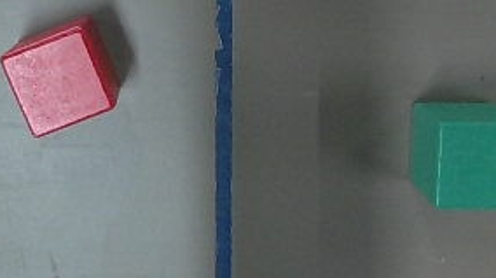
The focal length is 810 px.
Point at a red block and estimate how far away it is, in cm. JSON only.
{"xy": [62, 72], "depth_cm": 43.6}
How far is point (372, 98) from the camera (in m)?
0.481
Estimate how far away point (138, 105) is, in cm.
48.5
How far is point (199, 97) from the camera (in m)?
0.483
